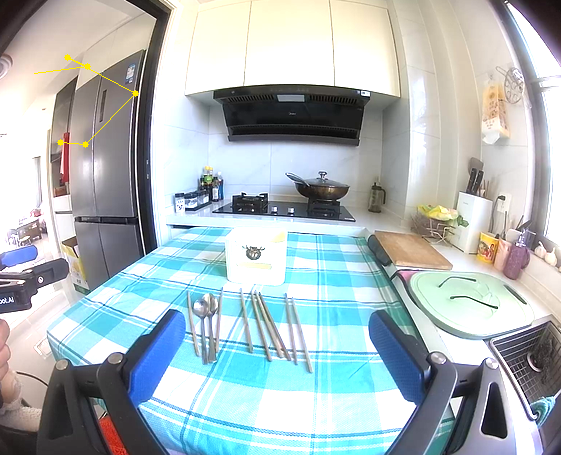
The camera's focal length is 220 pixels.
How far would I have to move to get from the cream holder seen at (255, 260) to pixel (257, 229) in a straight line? about 135 mm
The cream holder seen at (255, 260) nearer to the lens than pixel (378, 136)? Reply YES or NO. YES
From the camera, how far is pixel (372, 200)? about 1381 mm
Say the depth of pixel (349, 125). about 1255 mm
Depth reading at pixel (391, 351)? about 82 mm
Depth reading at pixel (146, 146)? about 937 mm
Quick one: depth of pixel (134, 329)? about 362 mm
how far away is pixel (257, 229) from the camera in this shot about 678 mm
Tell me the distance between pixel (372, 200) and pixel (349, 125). about 510 mm
